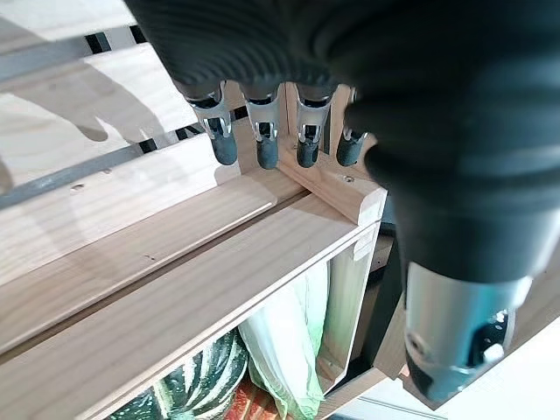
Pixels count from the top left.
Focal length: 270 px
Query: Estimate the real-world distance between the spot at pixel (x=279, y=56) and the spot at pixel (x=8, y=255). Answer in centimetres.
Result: Estimated: 24.2 centimetres.
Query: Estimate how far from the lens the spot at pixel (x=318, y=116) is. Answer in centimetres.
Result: 14.7 centimetres, roughly.
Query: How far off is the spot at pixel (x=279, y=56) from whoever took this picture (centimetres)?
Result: Looks like 6.9 centimetres.
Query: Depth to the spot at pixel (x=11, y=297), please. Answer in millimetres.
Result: Looks like 203 millimetres.
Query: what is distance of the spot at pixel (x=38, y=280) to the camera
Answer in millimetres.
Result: It's 213 millimetres away.
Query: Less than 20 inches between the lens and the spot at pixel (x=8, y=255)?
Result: Yep.
